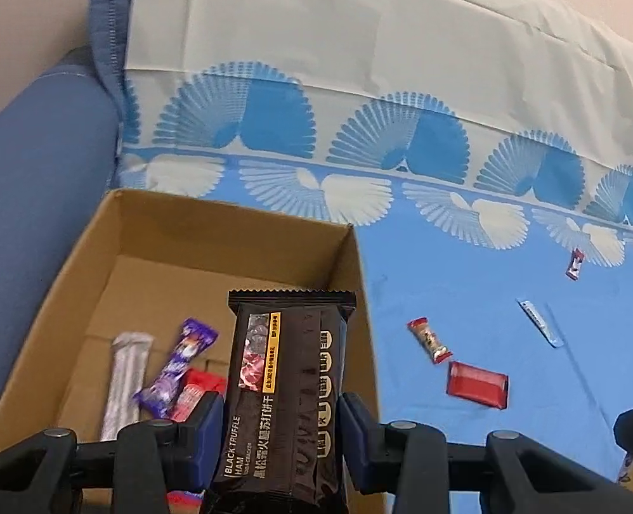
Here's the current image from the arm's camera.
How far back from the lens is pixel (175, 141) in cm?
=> approx. 76.0 cm
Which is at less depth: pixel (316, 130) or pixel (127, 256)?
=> pixel (127, 256)
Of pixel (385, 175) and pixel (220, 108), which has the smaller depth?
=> pixel (220, 108)
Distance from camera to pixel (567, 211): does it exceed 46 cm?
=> yes
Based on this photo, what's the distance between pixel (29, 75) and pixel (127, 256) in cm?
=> approx. 61.9 cm
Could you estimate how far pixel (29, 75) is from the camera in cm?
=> approx. 83.2 cm
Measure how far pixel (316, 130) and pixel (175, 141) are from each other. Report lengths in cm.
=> approx. 24.3 cm
